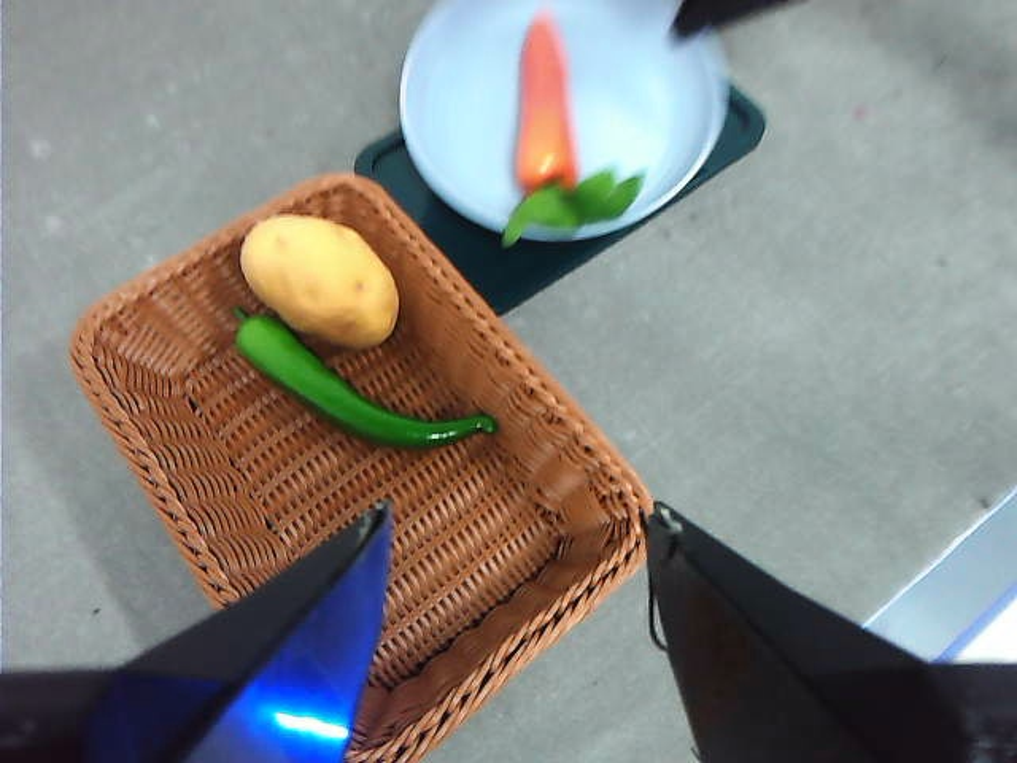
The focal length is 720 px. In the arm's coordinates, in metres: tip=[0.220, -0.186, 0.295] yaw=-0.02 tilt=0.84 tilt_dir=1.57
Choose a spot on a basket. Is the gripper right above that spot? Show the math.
Basket: pixel (151, 461)
Where the gripper would land: (534, 693)
Offset right in the image ~ -0.189 m
Offset up in the image ~ 0.102 m
Image right, in the arm's axes = (cos(yaw), sin(yaw)) = (cos(-0.02), sin(-0.02)) = (1.000, -0.020)
Image up, in the arm's axes = (-sin(yaw), cos(yaw)) = (0.020, 1.000)
Move = offset right * image right + offset up * image up = -0.189 * (1.000, -0.020) + 0.102 * (0.020, 1.000) = (-0.187, 0.106) m
Target = tip + move = (0.220, -0.186) + (-0.187, 0.106) = (0.033, -0.080) m
Length of the move = sqrt((-0.187)**2 + 0.106**2) = 0.215 m
Lined up (within 0.02 m)? 0.215 >= 0.02, so no
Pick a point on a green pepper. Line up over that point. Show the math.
Green pepper: pixel (342, 399)
Where the gripper would land: (534, 693)
Offset right in the image ~ -0.105 m
Offset up in the image ~ 0.146 m
Image right, in the arm's axes = (cos(yaw), sin(yaw)) = (cos(-0.02), sin(-0.02)) = (1.000, -0.020)
Image up, in the arm's axes = (-sin(yaw), cos(yaw)) = (0.020, 1.000)
Move = offset right * image right + offset up * image up = -0.105 * (1.000, -0.020) + 0.146 * (0.020, 1.000) = (-0.102, 0.148) m
Target = tip + move = (0.220, -0.186) + (-0.102, 0.148) = (0.118, -0.038) m
Length of the move = sqrt((-0.102)**2 + 0.148**2) = 0.180 m
Lined up before moving (within 0.02 m)? 0.180 >= 0.02, so no
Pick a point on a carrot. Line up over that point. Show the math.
Carrot: pixel (544, 104)
Where the gripper would land: (534, 693)
Offset right in the image ~ 0.011 m
Offset up in the image ~ 0.376 m
Image right, in the arm's axes = (cos(yaw), sin(yaw)) = (cos(-0.02), sin(-0.02)) = (1.000, -0.020)
Image up, in the arm's axes = (-sin(yaw), cos(yaw)) = (0.020, 1.000)
Move = offset right * image right + offset up * image up = 0.011 * (1.000, -0.020) + 0.376 * (0.020, 1.000) = (0.019, 0.376) m
Target = tip + move = (0.220, -0.186) + (0.019, 0.376) = (0.239, 0.190) m
Length of the move = sqrt(0.019**2 + 0.376**2) = 0.376 m
Lined up before moving (within 0.02 m)? 0.376 >= 0.02, so no
